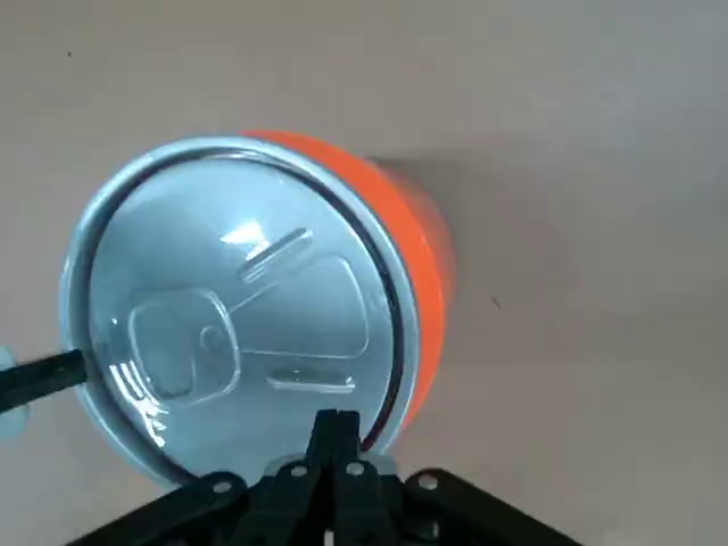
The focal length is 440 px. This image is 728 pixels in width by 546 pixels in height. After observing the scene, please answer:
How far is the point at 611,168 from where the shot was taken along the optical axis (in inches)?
12.87

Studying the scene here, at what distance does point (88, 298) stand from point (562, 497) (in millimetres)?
387

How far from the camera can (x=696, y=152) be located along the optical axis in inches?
12.33

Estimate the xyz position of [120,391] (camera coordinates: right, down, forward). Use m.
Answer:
(-0.108, 0.052, 0.193)

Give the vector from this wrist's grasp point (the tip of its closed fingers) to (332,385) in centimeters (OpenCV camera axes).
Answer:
(-0.4, -1.2, 1.5)

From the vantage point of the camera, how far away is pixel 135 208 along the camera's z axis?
0.18m

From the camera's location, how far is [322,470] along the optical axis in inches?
4.49

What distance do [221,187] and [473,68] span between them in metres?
0.25

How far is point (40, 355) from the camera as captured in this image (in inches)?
18.52

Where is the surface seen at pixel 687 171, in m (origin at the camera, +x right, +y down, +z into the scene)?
(0.233, -0.075, 0.316)

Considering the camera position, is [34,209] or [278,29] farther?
[34,209]

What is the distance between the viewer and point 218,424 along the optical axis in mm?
184

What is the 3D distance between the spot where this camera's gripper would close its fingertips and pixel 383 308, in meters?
0.04

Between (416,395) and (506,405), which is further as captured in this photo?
(506,405)

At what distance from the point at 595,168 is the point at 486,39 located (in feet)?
0.42

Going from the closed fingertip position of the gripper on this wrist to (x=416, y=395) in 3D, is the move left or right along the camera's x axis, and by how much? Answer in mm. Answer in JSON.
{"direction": "right", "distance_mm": 29}

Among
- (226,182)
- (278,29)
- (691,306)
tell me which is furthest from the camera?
(278,29)

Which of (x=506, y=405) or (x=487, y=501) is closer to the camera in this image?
(x=487, y=501)

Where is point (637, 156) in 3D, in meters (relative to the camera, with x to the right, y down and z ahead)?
(0.201, -0.087, 0.322)

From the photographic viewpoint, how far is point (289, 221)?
0.16 meters

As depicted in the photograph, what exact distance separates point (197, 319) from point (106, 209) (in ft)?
0.20

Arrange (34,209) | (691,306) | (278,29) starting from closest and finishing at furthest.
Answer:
(691,306), (278,29), (34,209)

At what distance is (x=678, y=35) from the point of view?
12.01 inches

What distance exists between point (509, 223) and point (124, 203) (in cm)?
27.1

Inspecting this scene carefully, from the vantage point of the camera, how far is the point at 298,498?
98mm

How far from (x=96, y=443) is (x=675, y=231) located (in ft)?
1.91

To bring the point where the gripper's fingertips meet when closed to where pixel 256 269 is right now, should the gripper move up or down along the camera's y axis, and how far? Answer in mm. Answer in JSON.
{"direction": "up", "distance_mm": 57}
